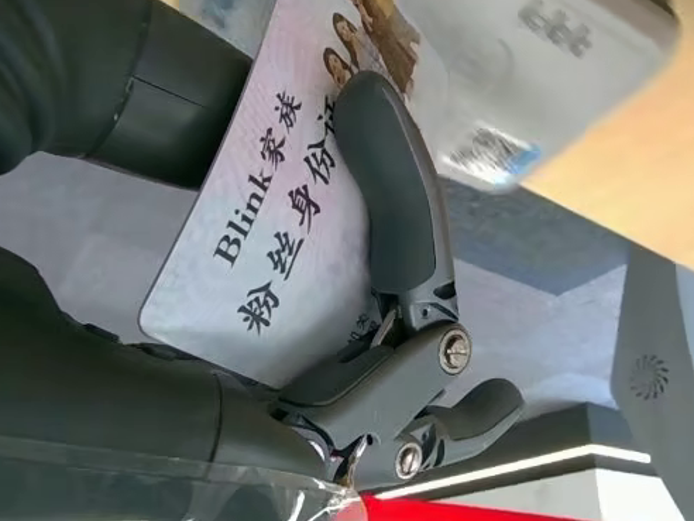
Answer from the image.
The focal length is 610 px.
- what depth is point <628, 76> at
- 0.165 m from the camera.
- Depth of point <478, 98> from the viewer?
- Roughly 0.182 m from the viewpoint.
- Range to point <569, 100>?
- I'd estimate 0.177 m.
